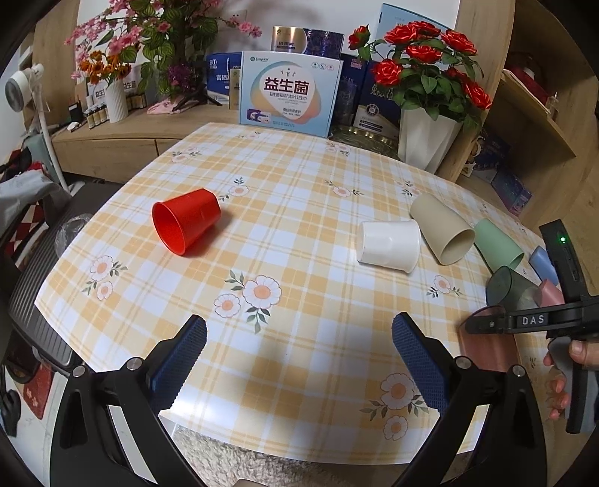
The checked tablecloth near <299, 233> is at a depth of twelve inches.
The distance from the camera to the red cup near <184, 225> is nine inches.
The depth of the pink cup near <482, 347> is seven inches.
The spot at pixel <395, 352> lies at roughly eight inches from the camera.
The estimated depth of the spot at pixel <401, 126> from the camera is twenty-one inches.
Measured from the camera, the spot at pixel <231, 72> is twenty-five inches away.
